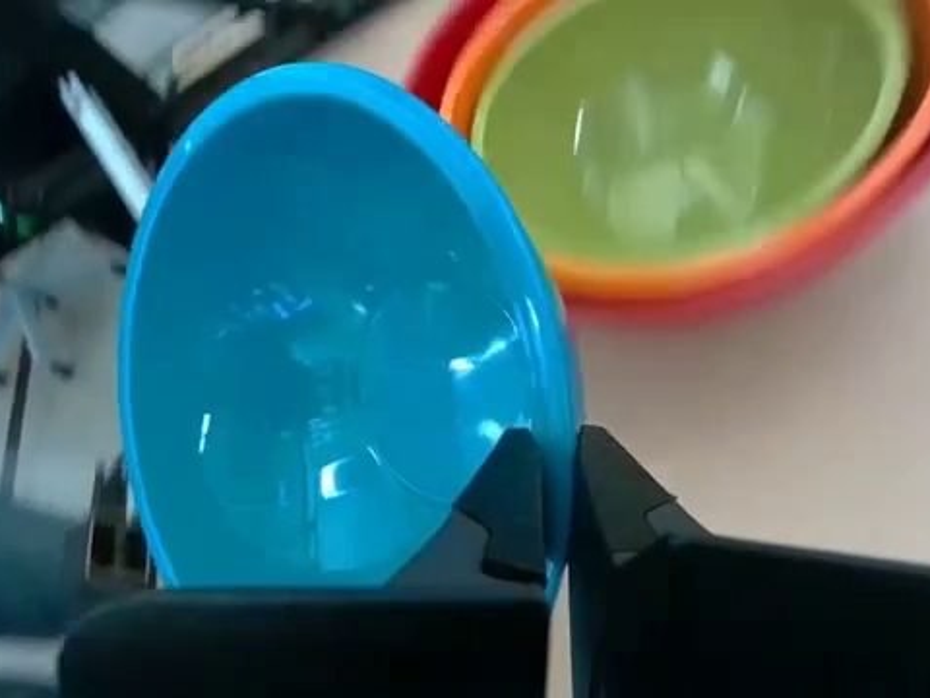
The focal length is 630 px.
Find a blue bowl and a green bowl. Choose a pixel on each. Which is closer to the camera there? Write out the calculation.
Blue bowl: pixel (345, 346), depth ≈ 17.9 cm
Green bowl: pixel (681, 119), depth ≈ 34.4 cm
Depths: 17.9 < 34.4
Answer: blue bowl
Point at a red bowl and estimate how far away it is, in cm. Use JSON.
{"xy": [729, 297], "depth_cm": 23.0}
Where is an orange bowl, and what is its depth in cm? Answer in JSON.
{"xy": [591, 280], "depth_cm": 25.5}
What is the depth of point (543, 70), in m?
0.354
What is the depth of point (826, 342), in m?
0.303
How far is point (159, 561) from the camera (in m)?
0.162
